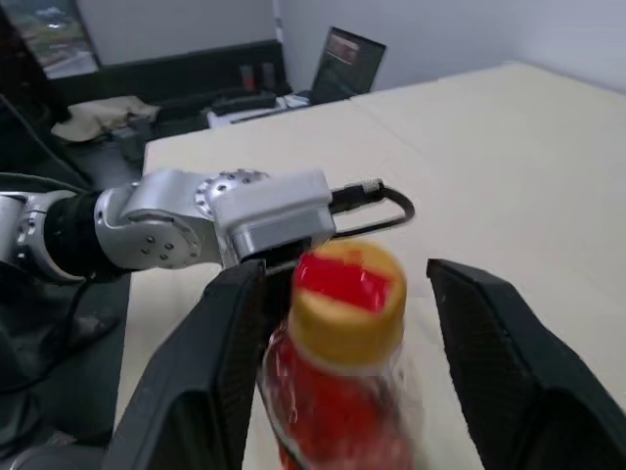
1. Give a pixel on a red cap, and its distance along the optical axis in centimeters. If something is missing from the image, reply "N/A".
(343, 281), 9.3 cm
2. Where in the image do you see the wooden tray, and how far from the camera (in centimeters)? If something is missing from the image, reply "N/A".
N/A
